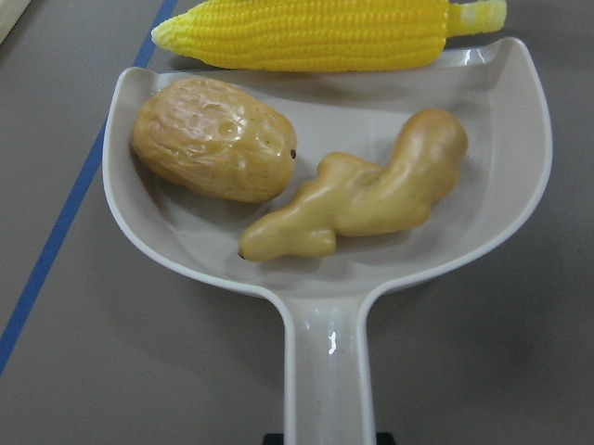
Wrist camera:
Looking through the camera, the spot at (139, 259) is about 0.254 m away.
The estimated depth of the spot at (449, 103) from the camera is 0.265 m.
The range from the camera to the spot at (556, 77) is 0.267 m.
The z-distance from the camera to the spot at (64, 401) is 0.233 m.
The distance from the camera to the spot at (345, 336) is 0.175 m.
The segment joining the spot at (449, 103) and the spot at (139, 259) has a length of 0.209 m.
